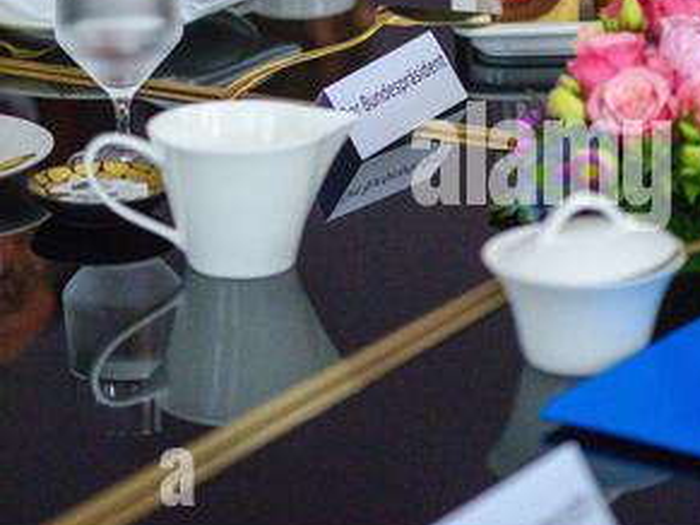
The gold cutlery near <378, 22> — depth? 2.35 metres
